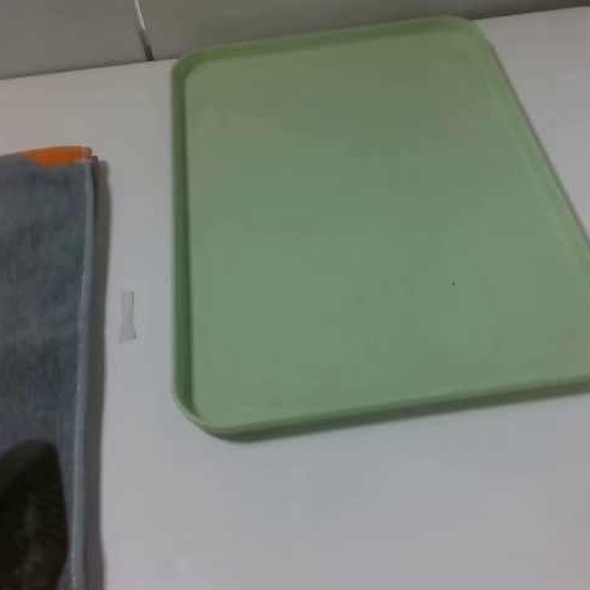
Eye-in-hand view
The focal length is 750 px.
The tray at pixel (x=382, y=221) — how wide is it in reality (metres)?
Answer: 0.266
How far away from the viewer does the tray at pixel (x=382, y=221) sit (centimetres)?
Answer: 51.4
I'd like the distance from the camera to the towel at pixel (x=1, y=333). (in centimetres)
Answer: 45.8
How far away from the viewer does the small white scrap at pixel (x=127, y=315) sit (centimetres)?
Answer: 47.4
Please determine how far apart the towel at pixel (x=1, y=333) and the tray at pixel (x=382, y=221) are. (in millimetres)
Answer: 253
